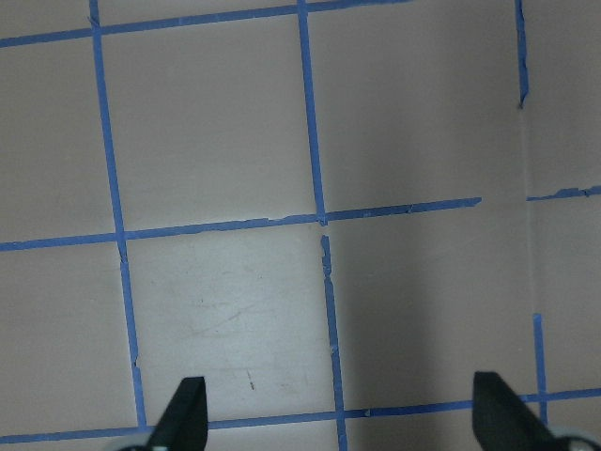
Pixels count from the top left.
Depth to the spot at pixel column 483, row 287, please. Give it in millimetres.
Approx. 511mm.
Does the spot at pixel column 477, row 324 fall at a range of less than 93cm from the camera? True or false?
True.
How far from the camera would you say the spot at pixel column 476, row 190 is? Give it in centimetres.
Approx. 50.4cm.
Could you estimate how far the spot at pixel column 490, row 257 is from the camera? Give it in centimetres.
Approx. 50.9cm.
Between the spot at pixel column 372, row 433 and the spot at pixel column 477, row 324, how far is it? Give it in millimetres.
Approx. 182mm.
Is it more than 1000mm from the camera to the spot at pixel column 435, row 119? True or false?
False.
